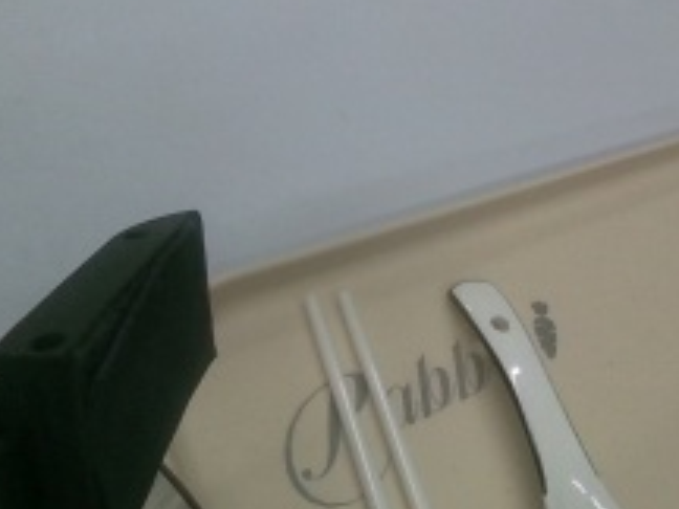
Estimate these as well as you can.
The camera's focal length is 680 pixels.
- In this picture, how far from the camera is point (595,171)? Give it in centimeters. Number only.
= 26.0
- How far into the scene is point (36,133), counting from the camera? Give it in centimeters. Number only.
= 21.6
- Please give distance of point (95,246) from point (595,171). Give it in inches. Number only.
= 7.2
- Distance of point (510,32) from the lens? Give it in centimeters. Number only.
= 30.6
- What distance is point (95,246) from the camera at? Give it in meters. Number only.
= 0.203
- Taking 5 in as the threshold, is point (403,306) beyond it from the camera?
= yes
